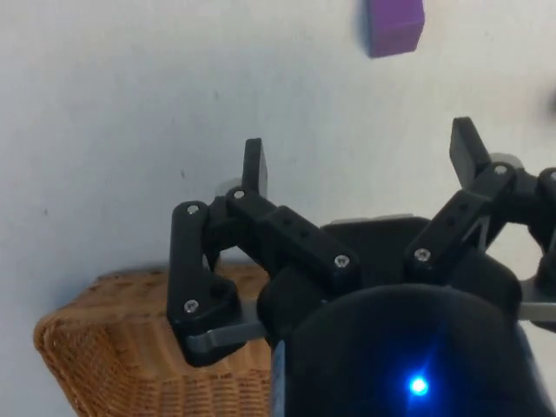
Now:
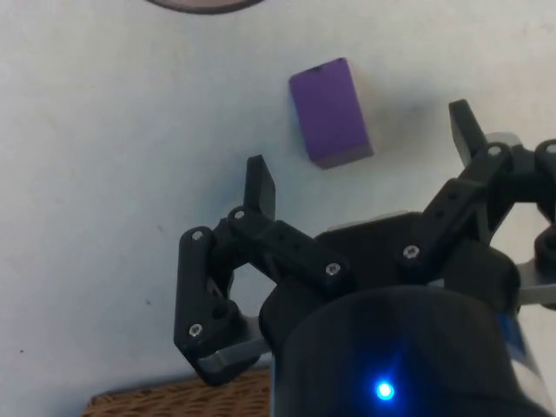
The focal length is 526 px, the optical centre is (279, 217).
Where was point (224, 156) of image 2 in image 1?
[291, 32]
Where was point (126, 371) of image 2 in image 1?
[139, 250]
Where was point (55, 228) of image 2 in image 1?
[122, 79]
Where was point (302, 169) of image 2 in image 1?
[353, 57]
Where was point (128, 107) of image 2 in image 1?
out of view
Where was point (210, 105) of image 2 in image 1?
out of view
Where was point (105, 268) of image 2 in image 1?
[155, 130]
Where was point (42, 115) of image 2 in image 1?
out of view
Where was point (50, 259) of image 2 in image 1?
[108, 112]
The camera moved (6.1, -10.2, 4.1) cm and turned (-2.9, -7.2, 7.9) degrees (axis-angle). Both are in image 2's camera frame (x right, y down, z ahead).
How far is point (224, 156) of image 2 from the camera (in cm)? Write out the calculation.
Match in image 1: (291, 32)
Lens distortion: small
Without the rotation = (291, 32) rotated by (2.9, 7.2, -7.9) degrees = (330, -5)
Disparity in y = -5 - 156 = -161 px
Pixels from centre = -5 - 217 = -222 px
Depth = (focal length · move down - pixels from centre · move ahead) / disparity = (526 · (-10.2) - (-222) · 4.1) / (-161) = (-5365.2 - (-910.2)) / (-161) = -4455 / (-161) = 27.7 cm
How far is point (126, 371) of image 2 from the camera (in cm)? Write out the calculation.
Match in image 1: (139, 250)
Lens distortion: small
Without the rotation = (139, 250) rotated by (2.9, 7.2, -7.9) degrees = (212, 237)
Disparity in y = 237 - 371 = -134 px
Pixels from centre = 237 - 217 = 20 px
Depth = (focal length · move down - pixels from centre · move ahead) / disparity = (526 · (-10.2) - 20 · 4.1) / (-134) = (-5365.2 - 82) / (-134) = -5447.2 / (-134) = 40.7 cm
